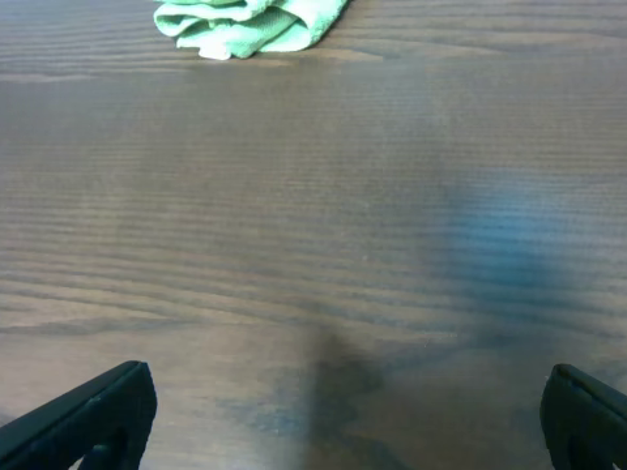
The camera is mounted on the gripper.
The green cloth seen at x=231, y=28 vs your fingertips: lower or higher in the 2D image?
The green cloth seen at x=231, y=28 is higher in the 2D image.

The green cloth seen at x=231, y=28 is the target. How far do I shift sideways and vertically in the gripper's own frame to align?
Move the gripper 3.0 inches left and 2.9 inches up.

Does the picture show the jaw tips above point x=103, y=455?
Yes.

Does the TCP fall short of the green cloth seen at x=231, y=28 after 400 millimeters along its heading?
no

